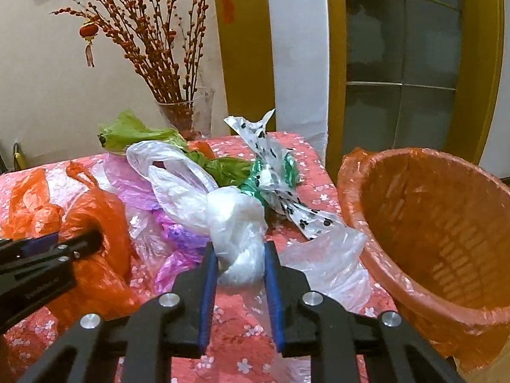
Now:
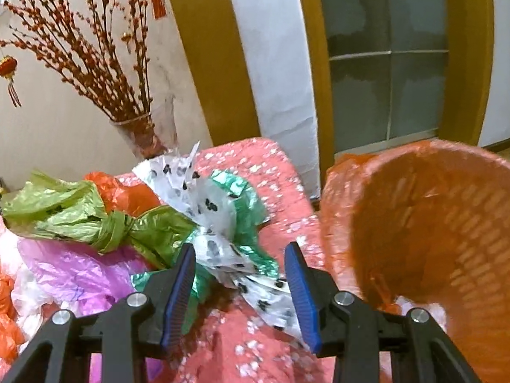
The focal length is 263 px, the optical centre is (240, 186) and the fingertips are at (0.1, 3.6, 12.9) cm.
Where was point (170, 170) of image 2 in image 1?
[245, 127]
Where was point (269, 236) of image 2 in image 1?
[300, 191]
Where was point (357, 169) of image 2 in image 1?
[366, 156]
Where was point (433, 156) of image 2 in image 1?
[424, 159]
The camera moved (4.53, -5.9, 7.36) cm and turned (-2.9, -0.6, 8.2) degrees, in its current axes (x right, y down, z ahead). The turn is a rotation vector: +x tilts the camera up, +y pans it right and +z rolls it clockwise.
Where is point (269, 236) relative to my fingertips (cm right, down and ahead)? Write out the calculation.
Match in image 1: (300, 191)
Lens distortion: small
Without the rotation = (300, 191) rotated by (2.9, 0.6, -8.2) degrees = (302, 169)
Disparity in y = 169 − 236 = -67 px
Pixels from centre = 169 − 186 = -17 px
Depth = (focal length × move down − pixels from centre × move ahead) ÷ disparity = (263 × (-5.9) − (-17) × 7.36) ÷ (-67) = (-1551.7 − (-125.12)) ÷ (-67) = -1426.58 ÷ (-67) = 21.3 cm
Right of the camera = (x − centre x) × depth ÷ focal length = (269 − 240) × 21.3 ÷ 263 = 2.3 cm
Down from the camera = (y − centre y) × depth ÷ focal length = (236 − 186) × 21.3 ÷ 263 = 4.0 cm
Offset = (right, down, depth) − fingertips = (2.3, 4.0, 21.3) − (0.1, 3.6, 12.9) = (2.2, 0.4, 8.4) cm
Between the fingers? no
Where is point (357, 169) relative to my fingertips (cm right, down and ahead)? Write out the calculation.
Match in image 1: (366, 156)
Lens distortion: too large to triangulate
Estimated depth ≈ 21.9 cm
Right of the camera ≈ 10.6 cm
Down from the camera ≈ -1.5 cm
Offset = (right, down, depth) − fingertips = (10.6, -1.5, 21.9) − (0.1, 3.6, 12.9) = (10.5, -5.1, 9.0) cm
Between the fingers? no
